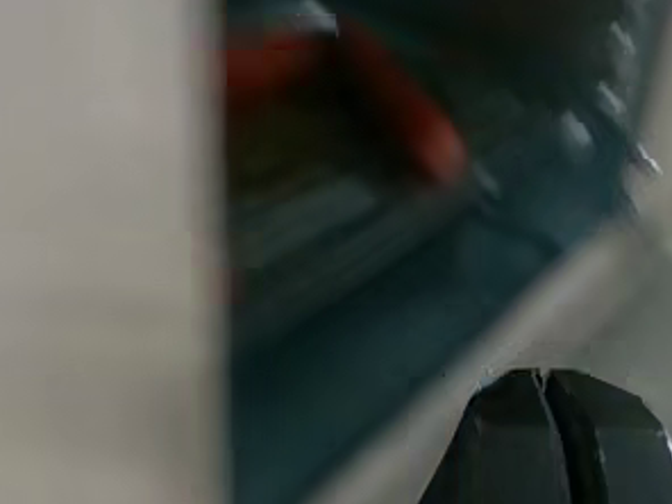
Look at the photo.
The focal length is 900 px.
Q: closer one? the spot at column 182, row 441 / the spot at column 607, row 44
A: the spot at column 182, row 441
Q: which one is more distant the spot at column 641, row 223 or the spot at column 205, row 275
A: the spot at column 641, row 223
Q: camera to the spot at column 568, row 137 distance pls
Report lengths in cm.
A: 36.3 centimeters
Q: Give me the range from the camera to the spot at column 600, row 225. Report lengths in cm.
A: 34.4 centimeters
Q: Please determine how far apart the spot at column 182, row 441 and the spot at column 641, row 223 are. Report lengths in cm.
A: 26.1 centimeters
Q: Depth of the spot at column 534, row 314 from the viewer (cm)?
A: 28.9 centimeters
